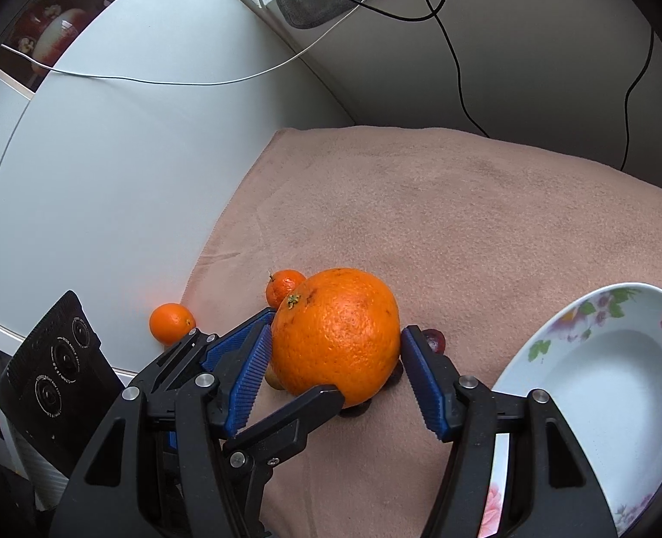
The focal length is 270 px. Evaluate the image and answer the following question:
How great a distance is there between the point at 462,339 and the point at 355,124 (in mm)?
497

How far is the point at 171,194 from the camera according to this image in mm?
317

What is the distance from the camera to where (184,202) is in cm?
33.6

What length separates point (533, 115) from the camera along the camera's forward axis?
22.1cm

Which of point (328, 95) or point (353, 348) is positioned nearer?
point (353, 348)

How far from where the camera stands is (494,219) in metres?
0.17

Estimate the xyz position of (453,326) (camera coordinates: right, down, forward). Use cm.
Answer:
(8.2, 3.9, 16.0)

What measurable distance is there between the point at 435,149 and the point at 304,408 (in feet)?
0.75

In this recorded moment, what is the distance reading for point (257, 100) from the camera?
0.35 meters

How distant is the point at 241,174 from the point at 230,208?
0.06 m

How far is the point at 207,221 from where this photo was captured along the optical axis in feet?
1.22

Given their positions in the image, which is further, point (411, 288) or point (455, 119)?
point (455, 119)

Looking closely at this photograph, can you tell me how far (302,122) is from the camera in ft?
1.39

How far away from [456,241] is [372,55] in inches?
12.24

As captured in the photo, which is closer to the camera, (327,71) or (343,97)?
(327,71)

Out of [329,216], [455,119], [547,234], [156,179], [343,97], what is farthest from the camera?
[343,97]

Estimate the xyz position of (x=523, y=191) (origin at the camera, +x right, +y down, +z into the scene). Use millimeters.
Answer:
(145, -57, 155)

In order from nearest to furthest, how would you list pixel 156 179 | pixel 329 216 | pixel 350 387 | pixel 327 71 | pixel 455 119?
1. pixel 350 387
2. pixel 329 216
3. pixel 156 179
4. pixel 455 119
5. pixel 327 71

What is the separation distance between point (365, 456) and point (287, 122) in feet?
1.55

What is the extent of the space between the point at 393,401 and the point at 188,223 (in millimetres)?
354

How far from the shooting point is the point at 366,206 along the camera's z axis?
236mm

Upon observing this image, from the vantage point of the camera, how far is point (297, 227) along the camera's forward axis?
0.28 m

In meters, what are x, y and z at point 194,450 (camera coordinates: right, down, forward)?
(-0.033, 0.044, 0.046)
